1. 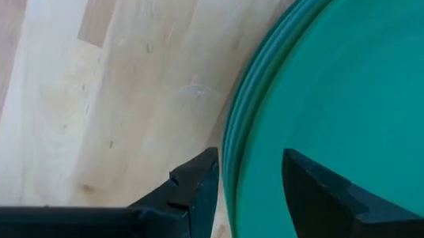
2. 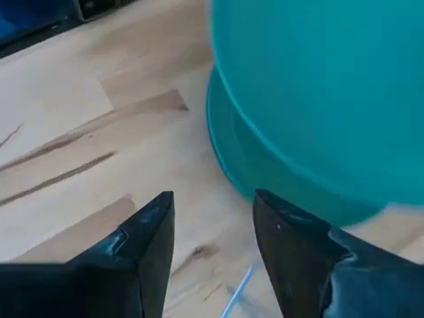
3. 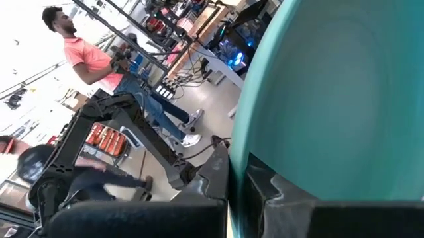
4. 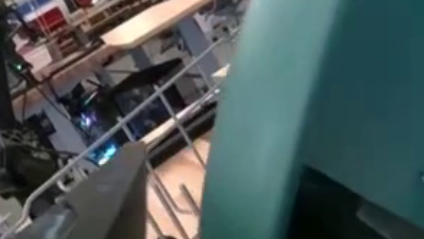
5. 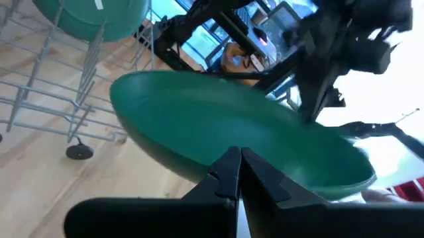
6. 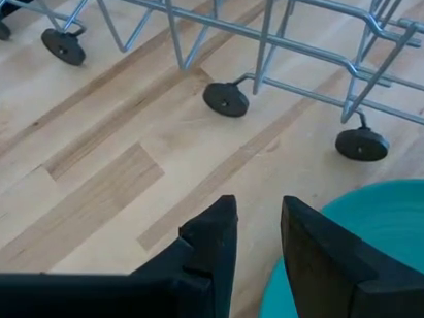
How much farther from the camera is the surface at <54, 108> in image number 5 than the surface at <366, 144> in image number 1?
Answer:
25.0 cm
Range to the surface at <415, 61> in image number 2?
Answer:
22.6 cm
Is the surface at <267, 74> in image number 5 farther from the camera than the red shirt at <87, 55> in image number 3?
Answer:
no
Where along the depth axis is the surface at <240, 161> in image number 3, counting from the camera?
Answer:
8.5 cm
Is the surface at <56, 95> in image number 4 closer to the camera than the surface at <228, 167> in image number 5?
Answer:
no
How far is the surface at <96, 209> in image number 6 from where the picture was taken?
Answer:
30.0 cm
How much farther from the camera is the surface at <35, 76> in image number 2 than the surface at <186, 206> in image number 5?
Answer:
24.8 cm
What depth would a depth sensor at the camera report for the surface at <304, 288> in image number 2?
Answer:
7.3 cm
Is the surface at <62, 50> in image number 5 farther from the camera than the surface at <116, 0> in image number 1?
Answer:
yes
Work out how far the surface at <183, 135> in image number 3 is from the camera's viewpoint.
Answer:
273.1 cm
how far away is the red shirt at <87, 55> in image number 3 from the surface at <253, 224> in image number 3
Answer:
257.3 cm
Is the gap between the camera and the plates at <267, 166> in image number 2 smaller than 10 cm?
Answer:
no
